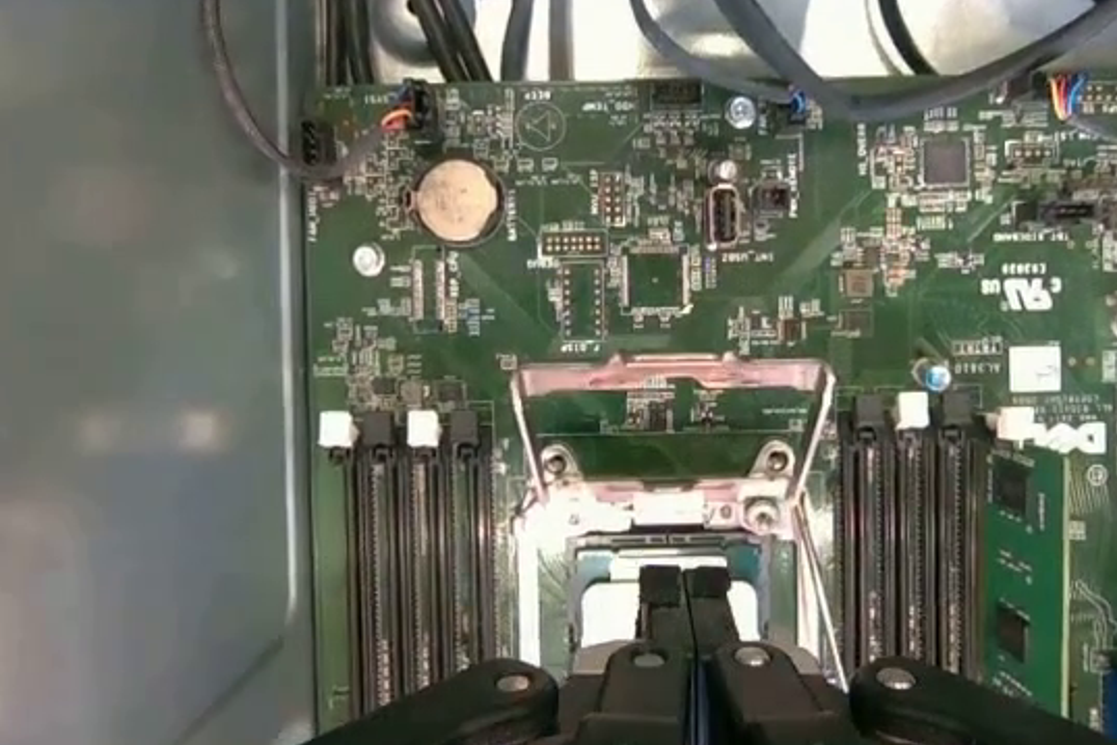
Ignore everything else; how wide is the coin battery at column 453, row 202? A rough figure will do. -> 2 centimeters
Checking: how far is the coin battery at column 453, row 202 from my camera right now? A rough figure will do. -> 20 centimeters
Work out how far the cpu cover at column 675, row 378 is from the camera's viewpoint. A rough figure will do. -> 21 centimeters
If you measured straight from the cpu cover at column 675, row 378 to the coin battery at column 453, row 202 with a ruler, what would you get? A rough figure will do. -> 7 centimeters
